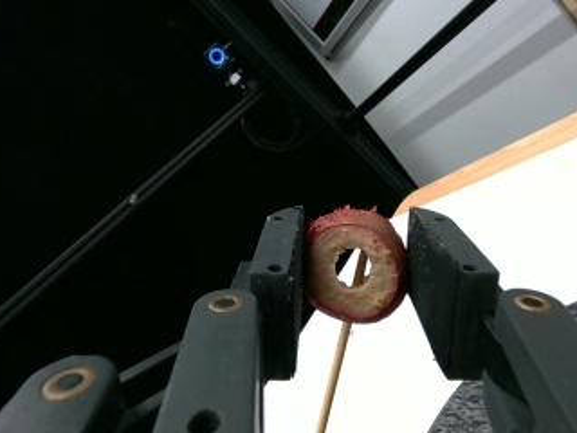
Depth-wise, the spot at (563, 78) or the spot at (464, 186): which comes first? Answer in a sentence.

Checking the spot at (563, 78) against the spot at (464, 186), the one with less depth is the spot at (464, 186).

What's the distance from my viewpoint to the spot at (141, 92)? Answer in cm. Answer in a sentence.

The spot at (141, 92) sits 131.8 cm from the camera.

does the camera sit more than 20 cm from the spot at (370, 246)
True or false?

False.

